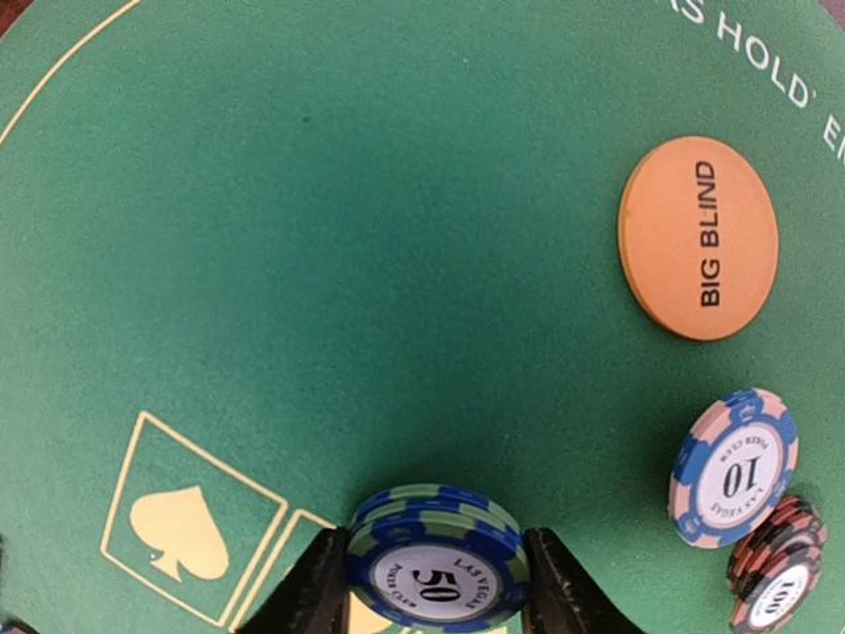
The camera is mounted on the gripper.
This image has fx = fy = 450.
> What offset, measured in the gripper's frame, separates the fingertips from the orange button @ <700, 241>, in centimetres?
right 6.2 cm, up 6.6 cm, forward 2.8 cm
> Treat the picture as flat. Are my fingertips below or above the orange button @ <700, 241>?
below
